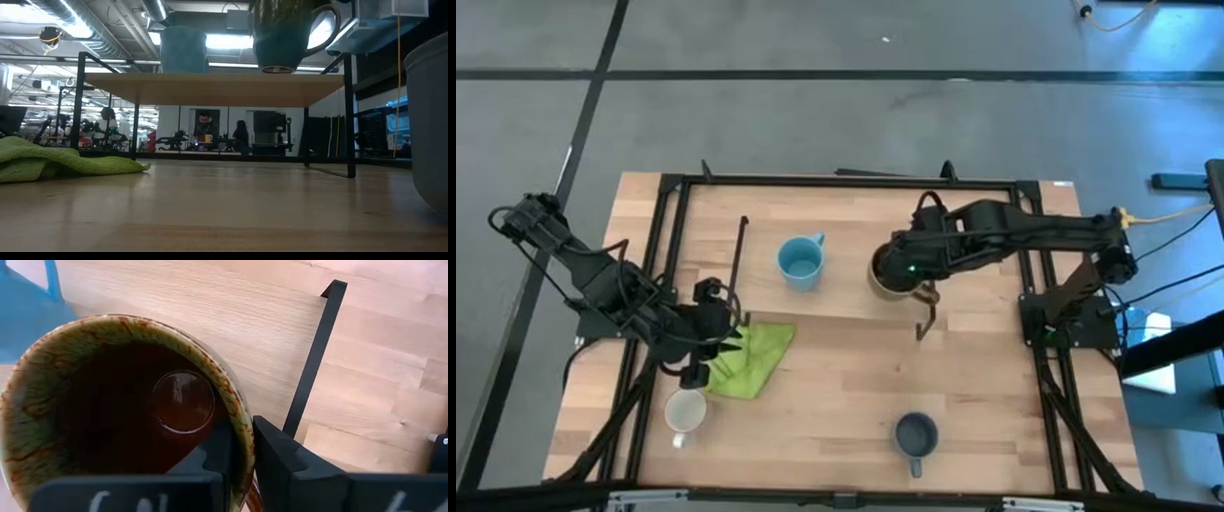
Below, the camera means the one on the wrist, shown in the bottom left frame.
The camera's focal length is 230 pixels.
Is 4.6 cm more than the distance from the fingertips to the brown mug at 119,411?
No.

